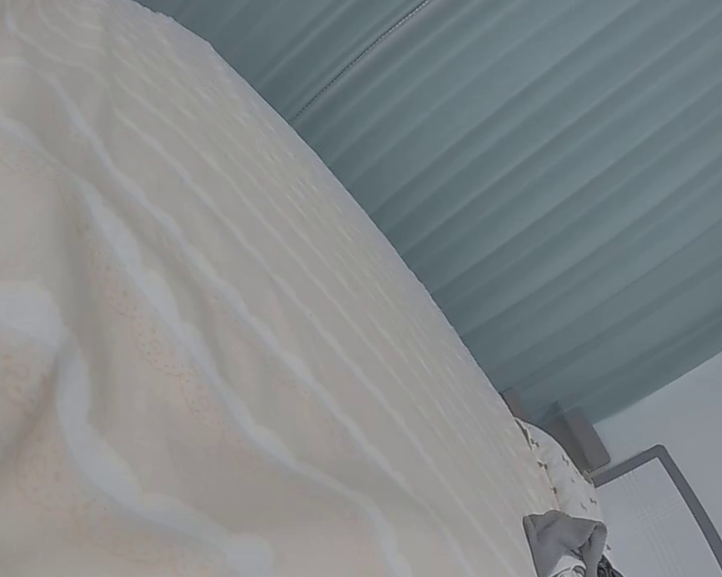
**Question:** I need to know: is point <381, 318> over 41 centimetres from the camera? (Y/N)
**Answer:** Y

